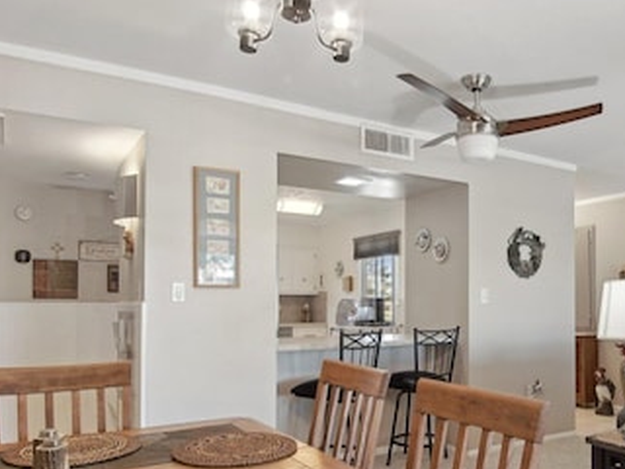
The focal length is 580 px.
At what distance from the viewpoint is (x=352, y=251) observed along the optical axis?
319 inches

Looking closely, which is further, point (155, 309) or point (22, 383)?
point (155, 309)

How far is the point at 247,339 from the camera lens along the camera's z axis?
3488 millimetres

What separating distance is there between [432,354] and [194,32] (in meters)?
2.81

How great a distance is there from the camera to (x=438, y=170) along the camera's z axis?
4.28 meters

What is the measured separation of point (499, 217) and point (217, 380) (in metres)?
2.54

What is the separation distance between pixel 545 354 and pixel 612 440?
253 centimetres

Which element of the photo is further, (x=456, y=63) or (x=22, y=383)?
(x=456, y=63)

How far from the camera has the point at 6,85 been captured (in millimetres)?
3205

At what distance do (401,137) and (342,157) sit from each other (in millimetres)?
489

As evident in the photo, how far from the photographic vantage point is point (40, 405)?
458 cm

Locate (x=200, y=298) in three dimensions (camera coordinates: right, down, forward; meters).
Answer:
(-0.62, 0.38, 3.41)

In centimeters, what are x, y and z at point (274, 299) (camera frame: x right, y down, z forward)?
(-21, 41, 356)

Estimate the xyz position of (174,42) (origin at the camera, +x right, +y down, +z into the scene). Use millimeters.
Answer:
(-635, -913, 3068)

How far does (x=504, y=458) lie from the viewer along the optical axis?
117cm

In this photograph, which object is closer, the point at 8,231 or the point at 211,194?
the point at 211,194

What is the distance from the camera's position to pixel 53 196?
5.62 meters

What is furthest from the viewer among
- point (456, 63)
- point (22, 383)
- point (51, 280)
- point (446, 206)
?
point (51, 280)

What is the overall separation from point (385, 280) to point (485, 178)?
3198 millimetres

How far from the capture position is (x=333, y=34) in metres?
2.02

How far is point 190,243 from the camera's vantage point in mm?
3413

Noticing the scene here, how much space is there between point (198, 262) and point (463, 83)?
5.94ft

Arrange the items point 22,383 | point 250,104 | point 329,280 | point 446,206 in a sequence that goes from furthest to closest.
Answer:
point 329,280 > point 446,206 > point 250,104 > point 22,383
